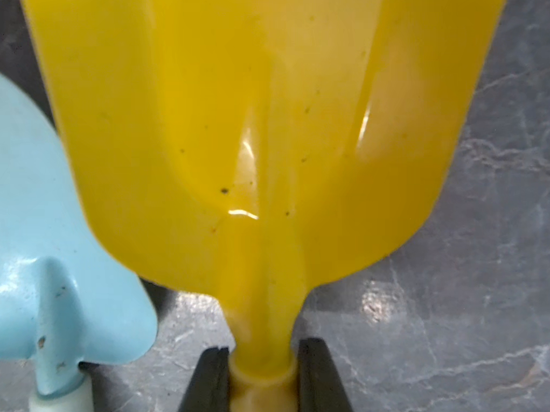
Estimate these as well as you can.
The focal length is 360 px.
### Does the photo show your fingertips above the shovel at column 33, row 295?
no

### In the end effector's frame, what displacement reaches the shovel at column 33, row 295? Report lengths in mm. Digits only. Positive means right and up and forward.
-74, +3, +25

